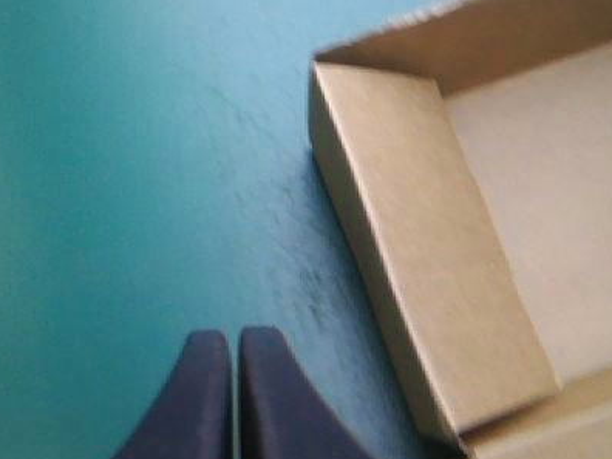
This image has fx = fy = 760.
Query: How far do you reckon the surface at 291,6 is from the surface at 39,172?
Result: 19.0 cm
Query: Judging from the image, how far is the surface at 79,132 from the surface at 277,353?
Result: 38.6 cm
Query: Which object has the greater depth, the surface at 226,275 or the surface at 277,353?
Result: the surface at 226,275
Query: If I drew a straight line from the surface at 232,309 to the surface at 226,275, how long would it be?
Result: 2.0 cm
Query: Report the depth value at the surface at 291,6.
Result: 48.2 cm
